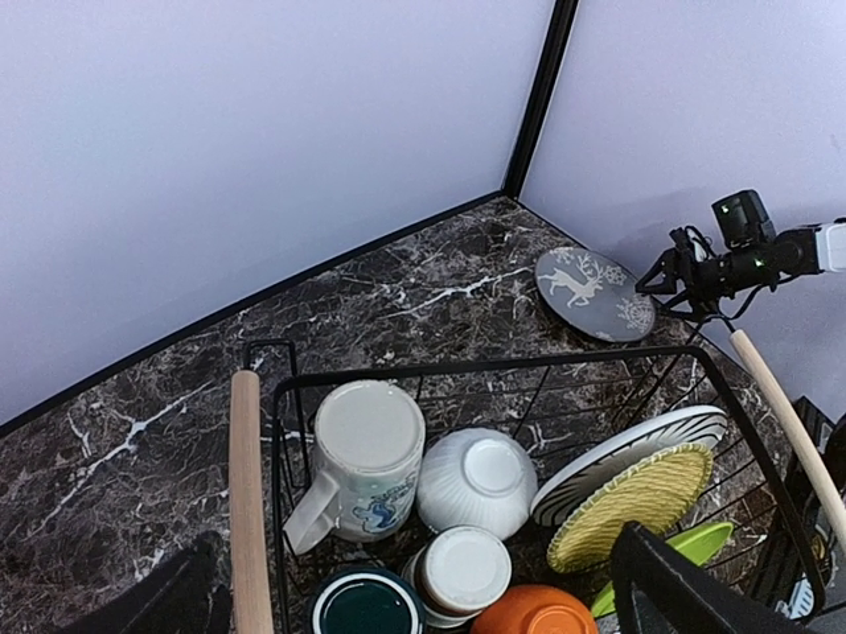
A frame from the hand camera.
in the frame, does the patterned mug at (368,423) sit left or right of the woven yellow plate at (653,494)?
left
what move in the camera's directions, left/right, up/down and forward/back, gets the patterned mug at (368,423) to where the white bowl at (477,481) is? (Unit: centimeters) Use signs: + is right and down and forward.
(8.4, 6.5, 6.1)
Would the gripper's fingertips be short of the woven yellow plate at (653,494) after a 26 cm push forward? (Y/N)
N
